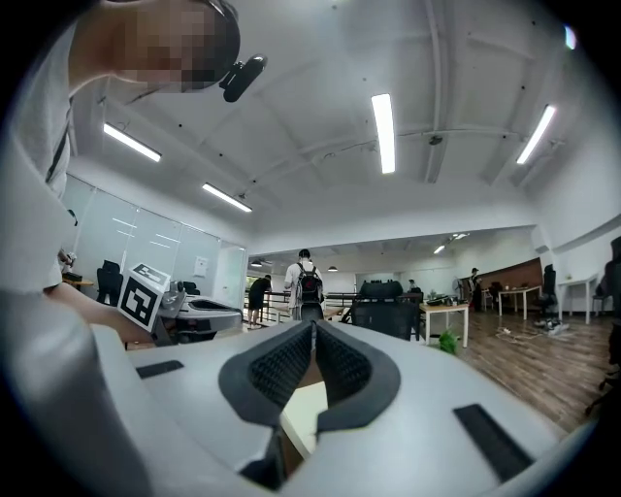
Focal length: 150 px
Input: Say the depth of the surface at (240,182).
Output: 3.24 m or so.
Input: Say the depth of the surface at (251,290).
Output: 3.69 m or so.
Input: Say the depth of the surface at (267,197).
Output: 3.91 m or so.
Input: Say the depth of the surface at (333,226).
Output: 3.47 m or so.
Input: Say the depth of the surface at (193,287).
Output: 2.77 m or so.
Input: Say the depth of the surface at (316,213).
Output: 3.79 m or so.
Input: Can you measure the surface at (333,226) to the surface at (240,182)?
Output: They're about 2.57 m apart.
Input: depth of the surface at (287,135)
Output: It's about 2.30 m away.
